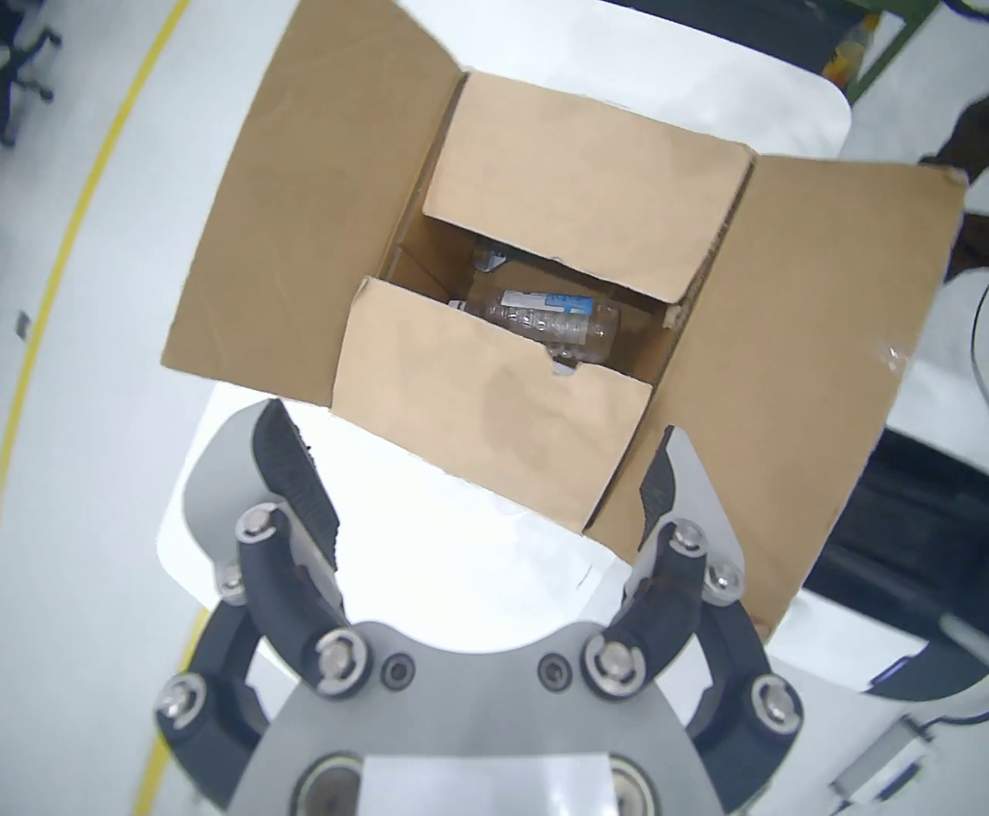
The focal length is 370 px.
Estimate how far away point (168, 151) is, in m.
1.35
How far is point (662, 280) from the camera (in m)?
0.27
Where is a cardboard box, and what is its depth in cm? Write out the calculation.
Location: (372, 162)
Opposite edges: (480, 484), (628, 112)
Span in the image = √((628 - 480)² + (484 - 112)²) = 400 px
Physical span ≈ 30.3 cm
Distance = focal length · physical span / span in the image = 370 · 30.3 / 400 = 28.0 cm
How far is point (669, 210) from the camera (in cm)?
26.4
